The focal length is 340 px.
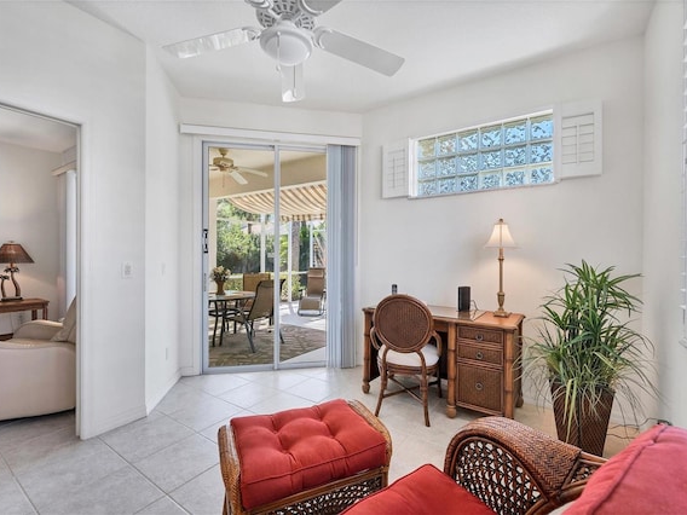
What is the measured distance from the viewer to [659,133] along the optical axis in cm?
201

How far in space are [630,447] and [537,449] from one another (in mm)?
393

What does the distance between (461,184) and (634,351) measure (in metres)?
1.83

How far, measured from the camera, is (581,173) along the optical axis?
2572 millimetres

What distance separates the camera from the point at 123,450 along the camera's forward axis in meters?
2.15

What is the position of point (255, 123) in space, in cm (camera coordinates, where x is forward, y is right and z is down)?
(362, -92, -141)

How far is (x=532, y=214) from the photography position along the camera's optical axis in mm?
2805

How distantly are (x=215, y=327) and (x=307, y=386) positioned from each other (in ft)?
4.09

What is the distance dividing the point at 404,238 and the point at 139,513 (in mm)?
2845

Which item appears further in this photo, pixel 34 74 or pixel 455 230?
pixel 455 230

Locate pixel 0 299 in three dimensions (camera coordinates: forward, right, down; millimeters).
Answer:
(2824, -2768, 336)

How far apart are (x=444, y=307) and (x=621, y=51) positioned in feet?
7.68

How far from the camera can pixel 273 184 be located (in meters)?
3.78

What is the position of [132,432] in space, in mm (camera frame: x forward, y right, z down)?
(2369, -1439, 1193)

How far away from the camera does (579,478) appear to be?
101 cm

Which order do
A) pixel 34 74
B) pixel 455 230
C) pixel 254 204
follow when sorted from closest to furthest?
1. pixel 34 74
2. pixel 455 230
3. pixel 254 204

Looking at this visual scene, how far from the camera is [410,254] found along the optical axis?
3.49m

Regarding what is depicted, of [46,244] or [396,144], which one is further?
[396,144]

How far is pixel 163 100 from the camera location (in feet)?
9.83

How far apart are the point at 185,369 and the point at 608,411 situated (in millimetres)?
3481

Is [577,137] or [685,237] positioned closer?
[685,237]

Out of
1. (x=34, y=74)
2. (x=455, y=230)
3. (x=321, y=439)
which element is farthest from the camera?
(x=455, y=230)

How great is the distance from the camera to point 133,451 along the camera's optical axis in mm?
2136
